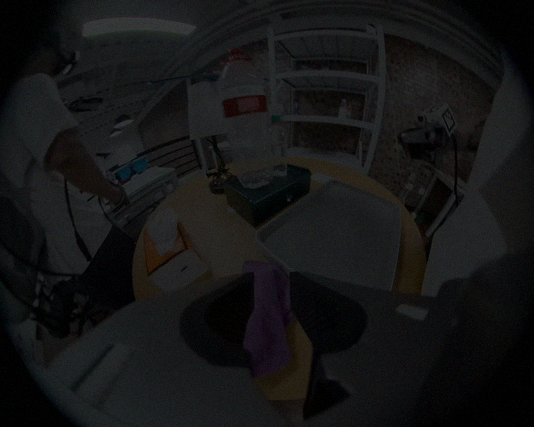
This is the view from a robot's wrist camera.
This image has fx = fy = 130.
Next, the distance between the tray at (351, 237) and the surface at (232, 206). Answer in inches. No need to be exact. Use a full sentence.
The direct distance between the tray at (351, 237) and the surface at (232, 206) works out to 13 inches.
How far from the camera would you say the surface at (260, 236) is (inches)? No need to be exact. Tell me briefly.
The surface at (260, 236) sits 10 inches from the camera.
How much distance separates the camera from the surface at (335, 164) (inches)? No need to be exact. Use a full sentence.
Measured from the camera, the surface at (335, 164) is 27 inches away.
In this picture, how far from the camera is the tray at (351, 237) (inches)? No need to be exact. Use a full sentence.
In camera coordinates, the tray at (351, 237) has a depth of 10 inches.
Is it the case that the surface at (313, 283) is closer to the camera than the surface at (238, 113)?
yes
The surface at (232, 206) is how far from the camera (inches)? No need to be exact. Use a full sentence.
From where the picture was taken, the surface at (232, 206) is about 15 inches away.
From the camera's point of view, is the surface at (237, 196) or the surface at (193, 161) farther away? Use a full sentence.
Seen from the camera, of the surface at (193, 161) and the surface at (237, 196) the further one is the surface at (193, 161).
